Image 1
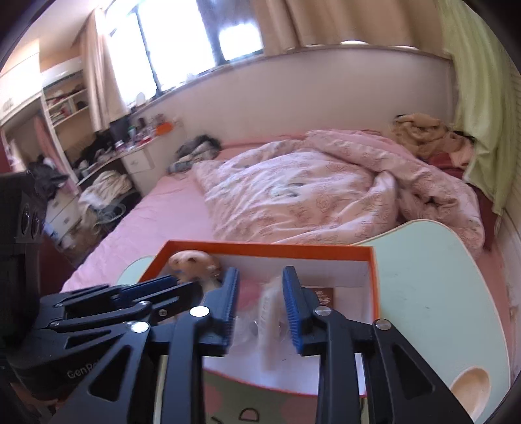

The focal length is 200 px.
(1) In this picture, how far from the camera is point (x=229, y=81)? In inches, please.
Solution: Depth: 41.6 in.
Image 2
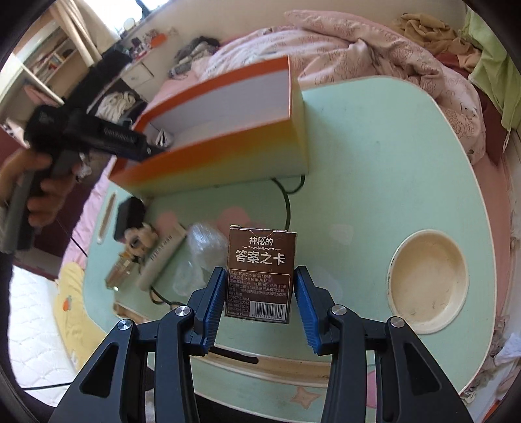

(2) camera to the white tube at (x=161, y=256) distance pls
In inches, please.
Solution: That's 7.4 in.
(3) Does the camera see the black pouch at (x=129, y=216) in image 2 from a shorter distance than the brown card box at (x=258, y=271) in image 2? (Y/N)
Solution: N
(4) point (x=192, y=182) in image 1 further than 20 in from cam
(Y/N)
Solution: Y
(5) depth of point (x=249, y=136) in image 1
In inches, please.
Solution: Around 50.5 in.
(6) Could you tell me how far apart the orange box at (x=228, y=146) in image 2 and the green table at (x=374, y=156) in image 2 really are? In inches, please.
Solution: Close to 5.2 in.
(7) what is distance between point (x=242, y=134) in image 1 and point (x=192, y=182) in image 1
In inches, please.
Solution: About 19.3 in, straight-line.
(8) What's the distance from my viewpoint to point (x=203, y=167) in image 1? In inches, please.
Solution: Somewhere near 40.4 in.
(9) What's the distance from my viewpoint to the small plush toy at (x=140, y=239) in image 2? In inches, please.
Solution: That's 7.5 in.
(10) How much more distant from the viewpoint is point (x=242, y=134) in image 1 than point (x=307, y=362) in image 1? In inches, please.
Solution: My estimate is 44.6 in.
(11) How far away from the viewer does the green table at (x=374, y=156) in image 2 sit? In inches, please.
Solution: I'd estimate 6.3 in.
